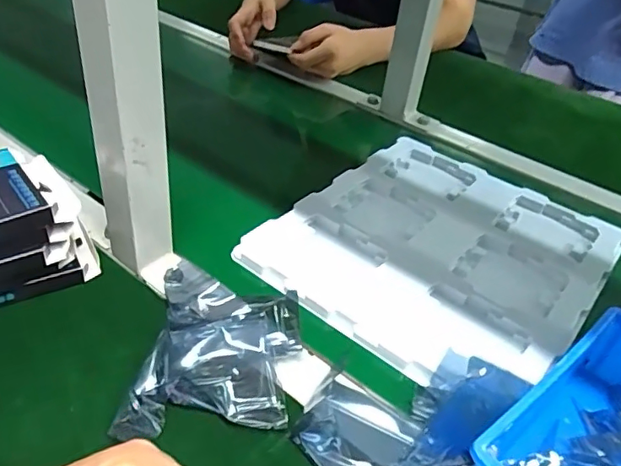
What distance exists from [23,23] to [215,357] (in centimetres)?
96.0

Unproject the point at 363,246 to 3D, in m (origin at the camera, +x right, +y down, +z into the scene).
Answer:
(0.051, 0.014, 0.531)

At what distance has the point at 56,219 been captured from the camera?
407 mm

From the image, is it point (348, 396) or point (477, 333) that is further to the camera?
point (477, 333)

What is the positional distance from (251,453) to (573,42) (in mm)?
1306

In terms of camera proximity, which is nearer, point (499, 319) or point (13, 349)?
point (13, 349)

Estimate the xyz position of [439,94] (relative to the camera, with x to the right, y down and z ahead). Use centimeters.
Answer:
(19.4, -21.0, 82.9)

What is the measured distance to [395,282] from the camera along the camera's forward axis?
49.6 cm

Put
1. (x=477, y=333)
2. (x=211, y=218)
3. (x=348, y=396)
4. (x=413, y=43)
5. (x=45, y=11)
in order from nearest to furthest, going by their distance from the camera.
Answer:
(x=348, y=396) < (x=477, y=333) < (x=211, y=218) < (x=413, y=43) < (x=45, y=11)

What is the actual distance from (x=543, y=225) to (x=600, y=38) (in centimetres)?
87.2

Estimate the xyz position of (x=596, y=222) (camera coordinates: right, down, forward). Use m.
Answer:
(0.311, -0.012, 0.608)

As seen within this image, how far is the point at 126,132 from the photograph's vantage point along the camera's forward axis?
38.6 cm

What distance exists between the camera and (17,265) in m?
0.40

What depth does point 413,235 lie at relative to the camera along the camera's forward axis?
546mm

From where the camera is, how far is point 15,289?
0.42 metres

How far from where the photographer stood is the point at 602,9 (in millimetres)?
1229

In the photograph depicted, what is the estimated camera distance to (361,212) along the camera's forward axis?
1.900ft

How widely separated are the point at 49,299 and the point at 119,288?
0.06 metres

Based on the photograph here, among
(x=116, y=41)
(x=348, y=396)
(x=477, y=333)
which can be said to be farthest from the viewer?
(x=477, y=333)

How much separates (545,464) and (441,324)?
0.442ft

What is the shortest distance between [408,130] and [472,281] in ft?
0.97

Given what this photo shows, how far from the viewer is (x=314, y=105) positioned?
0.88 m

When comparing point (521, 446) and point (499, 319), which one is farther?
point (499, 319)
